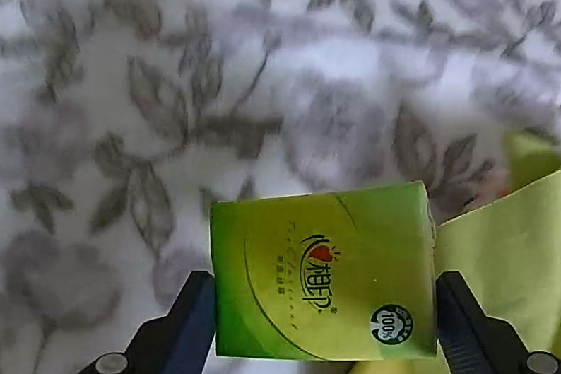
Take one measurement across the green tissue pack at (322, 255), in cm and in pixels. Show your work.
True size ≈ 4.2 cm
Opposite edges: (319, 193), (329, 359)
Apparent size = √((329 - 319)² + (359 - 193)²) = 166 px
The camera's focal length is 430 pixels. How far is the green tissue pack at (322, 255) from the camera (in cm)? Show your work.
Distance from the camera = focal length · true size / apparent size = 430 · 4.2 / 166 = 10.9 cm
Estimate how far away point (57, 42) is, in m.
0.21
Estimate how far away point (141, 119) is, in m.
0.21
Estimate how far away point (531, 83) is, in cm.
26.4
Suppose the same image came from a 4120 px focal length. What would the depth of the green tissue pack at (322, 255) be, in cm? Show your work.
Distance from the camera = focal length · true size / apparent size = 4120 · 4.2 / 166 = 104.2 cm
